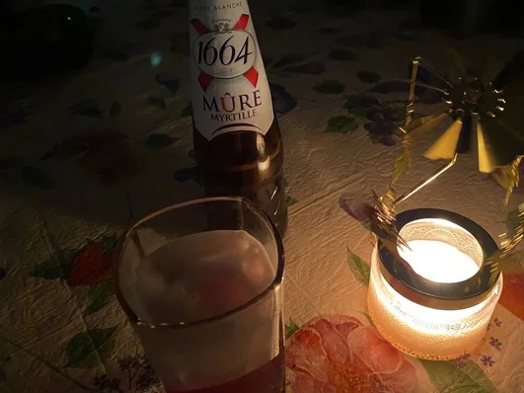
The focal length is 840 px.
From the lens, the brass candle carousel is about 0.472 m away.
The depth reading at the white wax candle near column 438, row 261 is 0.470 m.
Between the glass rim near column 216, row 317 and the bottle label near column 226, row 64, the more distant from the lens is the bottle label.
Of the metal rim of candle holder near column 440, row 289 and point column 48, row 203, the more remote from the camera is point column 48, row 203.
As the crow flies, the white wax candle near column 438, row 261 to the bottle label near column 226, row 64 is 0.162 m.
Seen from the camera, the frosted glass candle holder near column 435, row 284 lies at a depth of 0.428 m.
